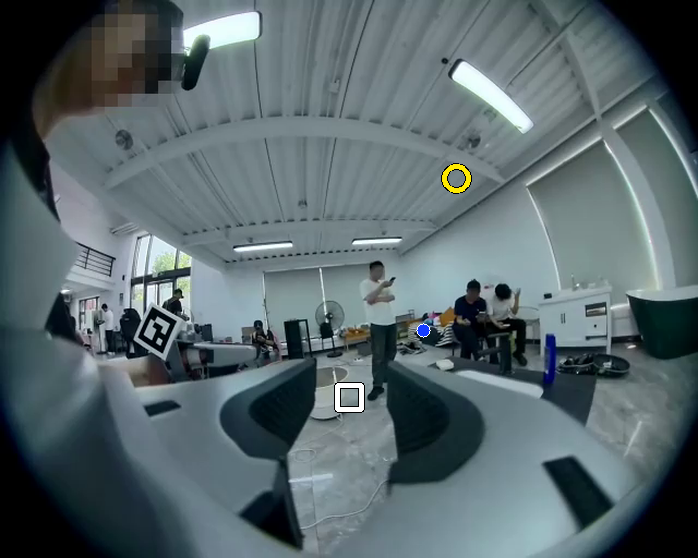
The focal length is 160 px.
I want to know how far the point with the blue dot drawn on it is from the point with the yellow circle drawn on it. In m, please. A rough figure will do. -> 3.4 m
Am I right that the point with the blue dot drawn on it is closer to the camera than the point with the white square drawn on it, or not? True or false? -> false
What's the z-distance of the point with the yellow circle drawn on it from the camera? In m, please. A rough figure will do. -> 2.2 m
